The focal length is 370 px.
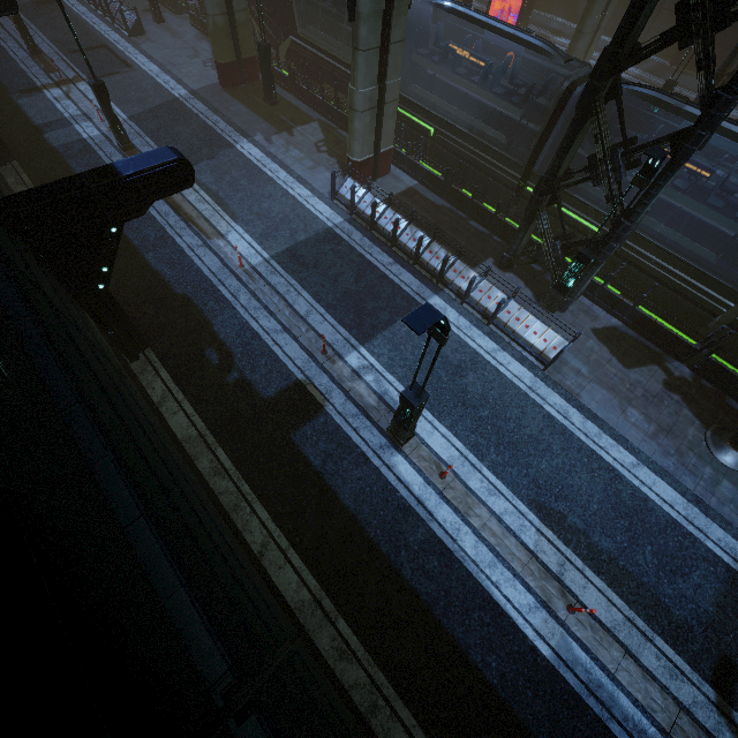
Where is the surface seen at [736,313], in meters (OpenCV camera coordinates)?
(12.11, -1.84, 12.16)

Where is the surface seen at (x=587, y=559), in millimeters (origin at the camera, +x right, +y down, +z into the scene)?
(5320, 4647, 8984)

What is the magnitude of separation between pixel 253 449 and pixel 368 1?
1347 centimetres

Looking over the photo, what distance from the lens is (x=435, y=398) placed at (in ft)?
36.0

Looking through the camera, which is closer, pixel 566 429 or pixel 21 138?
pixel 566 429

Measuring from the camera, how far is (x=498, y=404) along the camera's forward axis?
11.0 metres

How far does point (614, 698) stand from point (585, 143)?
16.3 metres

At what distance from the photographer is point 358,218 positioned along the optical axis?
49.0 feet

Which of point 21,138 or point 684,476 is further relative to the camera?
point 21,138

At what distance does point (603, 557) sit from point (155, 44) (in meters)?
32.8

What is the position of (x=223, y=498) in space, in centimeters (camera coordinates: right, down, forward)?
(-360, 320, 910)

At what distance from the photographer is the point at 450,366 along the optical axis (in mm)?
11617

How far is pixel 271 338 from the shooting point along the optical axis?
11.7 m

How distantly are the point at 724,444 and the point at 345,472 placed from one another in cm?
1093

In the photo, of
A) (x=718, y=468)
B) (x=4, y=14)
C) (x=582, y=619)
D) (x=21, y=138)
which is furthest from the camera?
(x=21, y=138)

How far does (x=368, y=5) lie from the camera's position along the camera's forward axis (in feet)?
36.3

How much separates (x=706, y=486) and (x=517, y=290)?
24.7 ft

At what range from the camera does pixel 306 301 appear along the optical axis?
12539mm

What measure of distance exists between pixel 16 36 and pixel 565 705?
1491 inches

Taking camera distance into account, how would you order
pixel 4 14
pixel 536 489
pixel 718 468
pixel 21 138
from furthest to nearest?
pixel 21 138 → pixel 4 14 → pixel 718 468 → pixel 536 489

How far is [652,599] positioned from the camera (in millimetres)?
8648

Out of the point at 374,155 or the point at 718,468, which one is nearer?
the point at 718,468

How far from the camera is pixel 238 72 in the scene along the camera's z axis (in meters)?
19.3
